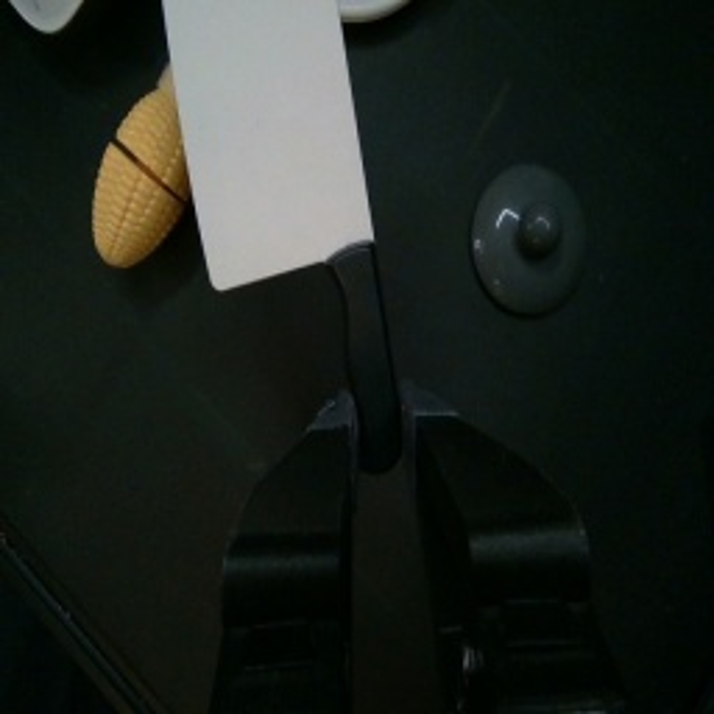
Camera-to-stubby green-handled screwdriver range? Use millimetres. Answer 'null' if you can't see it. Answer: null
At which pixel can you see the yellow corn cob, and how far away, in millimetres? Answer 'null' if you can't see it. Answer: column 146, row 174, 197 mm
